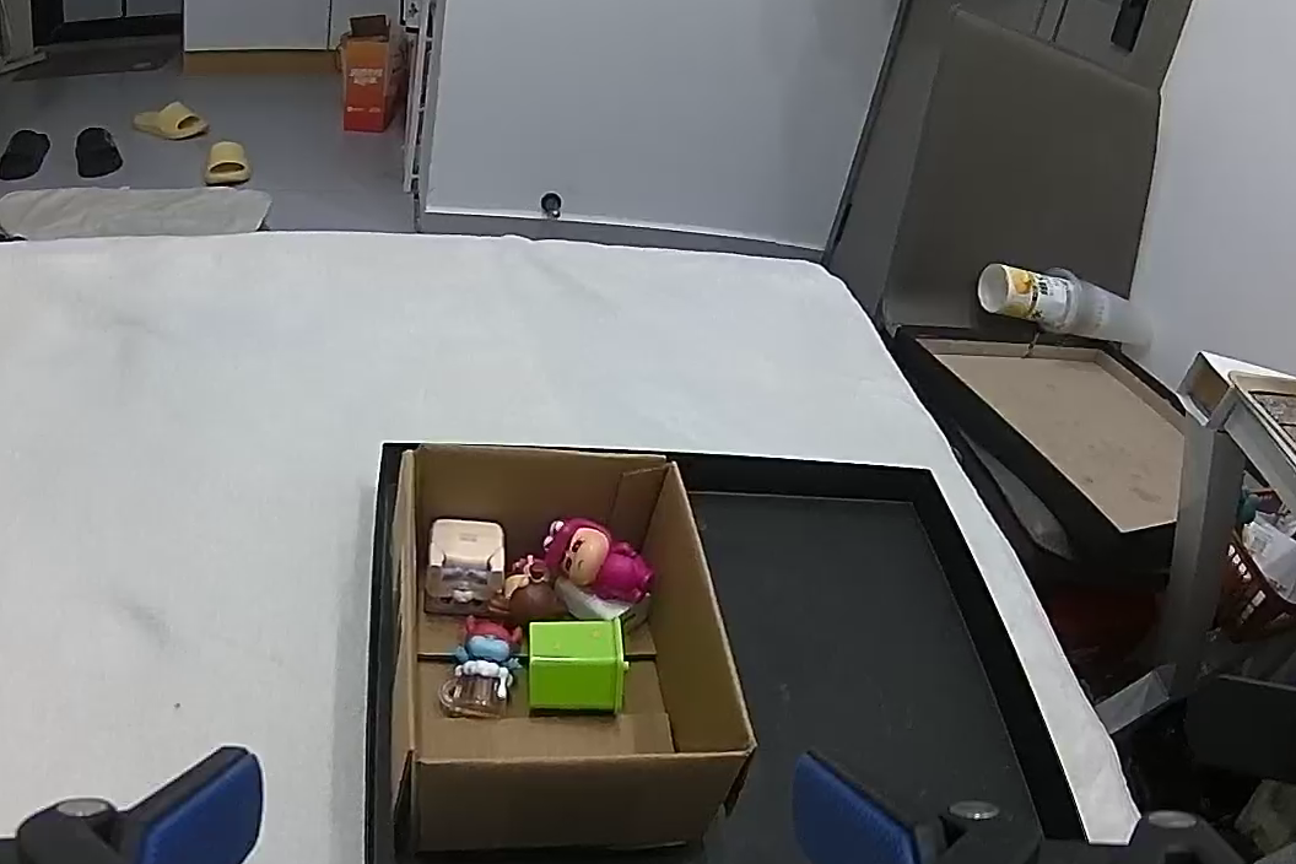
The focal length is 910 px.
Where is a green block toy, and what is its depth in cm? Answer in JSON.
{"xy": [574, 664], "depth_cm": 47.9}
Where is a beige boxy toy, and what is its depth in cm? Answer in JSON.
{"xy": [464, 562], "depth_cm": 51.5}
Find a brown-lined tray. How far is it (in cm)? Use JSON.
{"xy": [1057, 421], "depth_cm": 87.7}
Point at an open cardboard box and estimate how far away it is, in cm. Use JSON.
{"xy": [713, 655], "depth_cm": 45.3}
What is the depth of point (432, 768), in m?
0.378
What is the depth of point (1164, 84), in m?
0.918
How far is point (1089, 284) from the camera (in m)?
0.988
